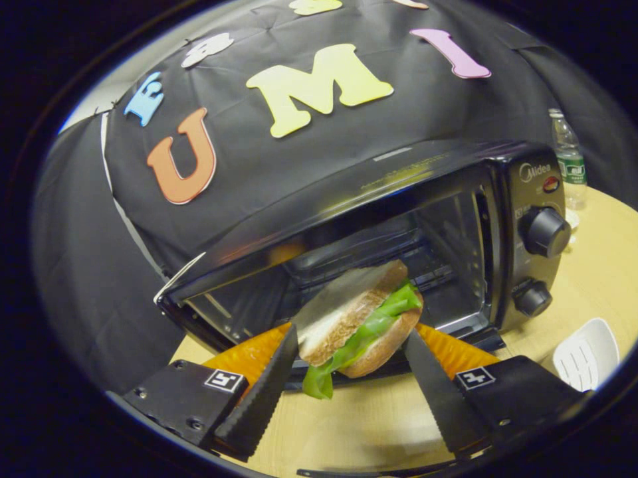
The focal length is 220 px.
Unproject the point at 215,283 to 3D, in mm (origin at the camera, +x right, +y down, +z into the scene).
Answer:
(-76, 36, 138)

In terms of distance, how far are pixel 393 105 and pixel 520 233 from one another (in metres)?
0.492

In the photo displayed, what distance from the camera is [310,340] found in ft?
0.424

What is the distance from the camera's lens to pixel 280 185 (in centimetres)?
52.1

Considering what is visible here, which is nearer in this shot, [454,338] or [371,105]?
[454,338]

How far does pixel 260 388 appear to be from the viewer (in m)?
0.070

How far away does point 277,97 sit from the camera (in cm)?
44.4

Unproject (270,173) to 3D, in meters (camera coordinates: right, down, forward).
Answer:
(-0.129, -0.189, 0.513)

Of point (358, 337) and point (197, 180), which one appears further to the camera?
point (197, 180)

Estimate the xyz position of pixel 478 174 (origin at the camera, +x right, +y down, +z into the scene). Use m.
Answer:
(0.085, -0.041, 0.086)

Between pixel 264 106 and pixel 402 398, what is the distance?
70.6 centimetres

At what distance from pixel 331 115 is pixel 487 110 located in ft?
1.459

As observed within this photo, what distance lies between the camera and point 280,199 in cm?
53.2

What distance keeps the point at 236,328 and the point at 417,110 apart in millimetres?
609

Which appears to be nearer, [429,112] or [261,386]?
[261,386]

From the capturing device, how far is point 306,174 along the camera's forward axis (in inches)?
19.98

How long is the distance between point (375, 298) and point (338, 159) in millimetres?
444

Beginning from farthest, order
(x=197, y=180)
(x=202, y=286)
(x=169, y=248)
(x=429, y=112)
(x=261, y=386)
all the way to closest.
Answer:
1. (x=169, y=248)
2. (x=197, y=180)
3. (x=429, y=112)
4. (x=202, y=286)
5. (x=261, y=386)

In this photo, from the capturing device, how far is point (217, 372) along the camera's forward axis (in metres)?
0.070

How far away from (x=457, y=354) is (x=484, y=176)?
0.372 ft

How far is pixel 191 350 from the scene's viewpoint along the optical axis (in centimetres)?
41.7

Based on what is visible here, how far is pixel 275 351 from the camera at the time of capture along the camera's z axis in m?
0.108

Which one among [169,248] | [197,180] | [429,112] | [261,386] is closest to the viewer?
[261,386]
